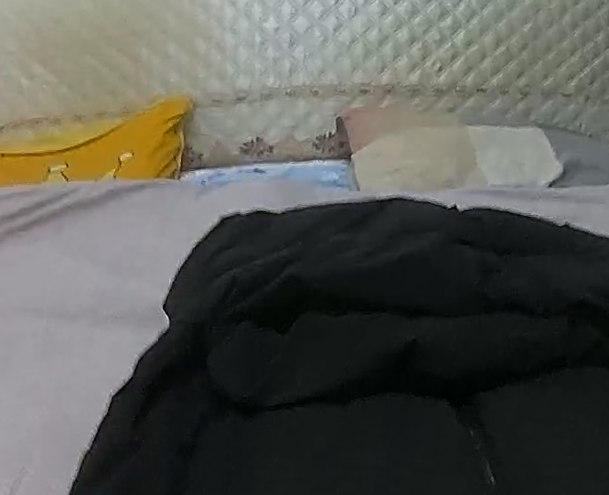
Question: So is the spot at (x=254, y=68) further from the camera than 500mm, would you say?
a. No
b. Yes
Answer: b. Yes

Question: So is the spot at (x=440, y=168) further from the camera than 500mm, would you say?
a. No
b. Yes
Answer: b. Yes

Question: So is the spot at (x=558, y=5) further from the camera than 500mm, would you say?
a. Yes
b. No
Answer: a. Yes

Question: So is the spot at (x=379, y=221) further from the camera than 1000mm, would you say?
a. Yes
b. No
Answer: b. No

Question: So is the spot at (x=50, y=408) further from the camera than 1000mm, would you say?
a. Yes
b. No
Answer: b. No

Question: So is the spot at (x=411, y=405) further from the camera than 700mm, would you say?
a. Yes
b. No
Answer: b. No

